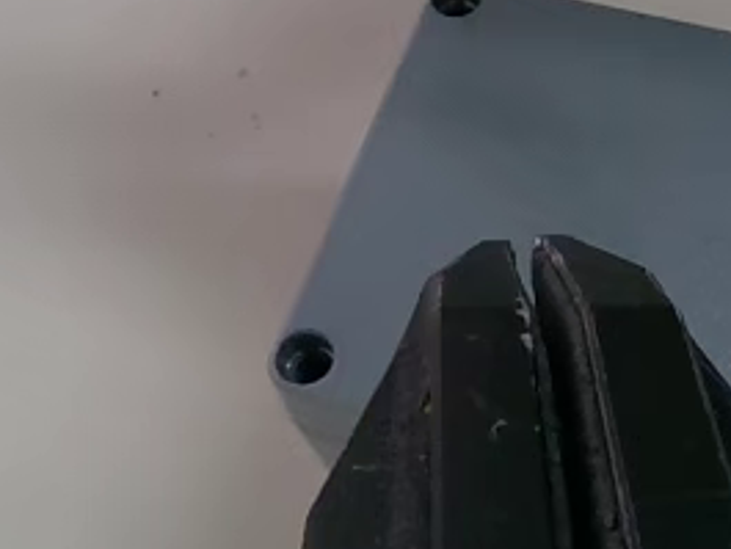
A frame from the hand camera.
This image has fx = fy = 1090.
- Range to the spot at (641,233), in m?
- 0.143 metres
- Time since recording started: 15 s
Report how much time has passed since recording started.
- 15 seconds
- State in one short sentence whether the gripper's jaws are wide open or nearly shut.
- The jaws are nearly shut, with only a narrow gap between their tips.
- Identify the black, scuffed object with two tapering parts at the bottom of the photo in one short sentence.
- It is a gripper with two fingers.
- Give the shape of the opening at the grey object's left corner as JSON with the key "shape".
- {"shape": "round"}
